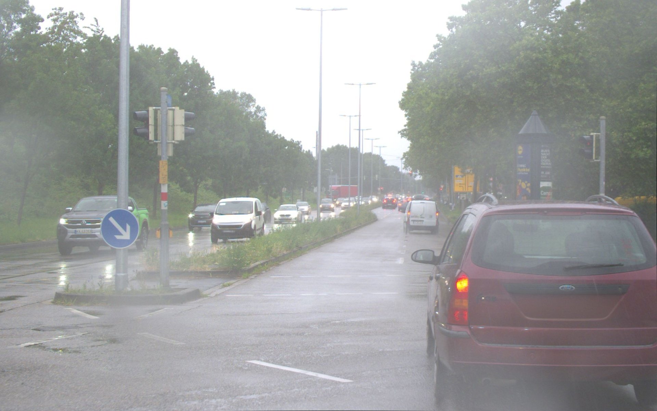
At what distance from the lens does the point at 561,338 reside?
7.25 meters

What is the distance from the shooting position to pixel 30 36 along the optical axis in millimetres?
66774

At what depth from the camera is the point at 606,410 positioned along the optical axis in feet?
27.0

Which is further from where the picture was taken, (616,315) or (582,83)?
(582,83)

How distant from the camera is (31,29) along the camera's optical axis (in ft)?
218

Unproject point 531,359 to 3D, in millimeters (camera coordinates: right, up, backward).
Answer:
(1274, -975, -7273)

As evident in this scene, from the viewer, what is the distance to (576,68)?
52975 mm

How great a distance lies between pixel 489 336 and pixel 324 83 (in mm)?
10614

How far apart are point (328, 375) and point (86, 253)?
8280 millimetres

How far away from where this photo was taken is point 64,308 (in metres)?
17.3

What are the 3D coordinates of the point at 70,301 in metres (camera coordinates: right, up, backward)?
(-3.68, -1.43, -16.87)

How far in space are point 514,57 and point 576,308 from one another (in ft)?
159

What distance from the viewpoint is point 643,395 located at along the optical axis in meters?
7.48

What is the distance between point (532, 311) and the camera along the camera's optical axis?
7.27 m

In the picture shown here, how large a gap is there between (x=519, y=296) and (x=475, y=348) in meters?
0.43

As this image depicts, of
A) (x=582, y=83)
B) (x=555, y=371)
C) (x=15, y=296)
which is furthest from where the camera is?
(x=582, y=83)

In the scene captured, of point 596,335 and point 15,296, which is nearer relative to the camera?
point 596,335

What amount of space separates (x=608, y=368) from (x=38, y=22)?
63877 millimetres

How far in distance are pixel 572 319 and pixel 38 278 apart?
38.0 feet

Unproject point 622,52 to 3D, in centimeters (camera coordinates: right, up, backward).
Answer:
(1409, 704, -5574)

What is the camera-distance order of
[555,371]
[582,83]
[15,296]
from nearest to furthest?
[555,371], [15,296], [582,83]

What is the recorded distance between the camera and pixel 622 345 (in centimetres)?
722

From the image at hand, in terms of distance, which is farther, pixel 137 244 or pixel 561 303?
pixel 137 244
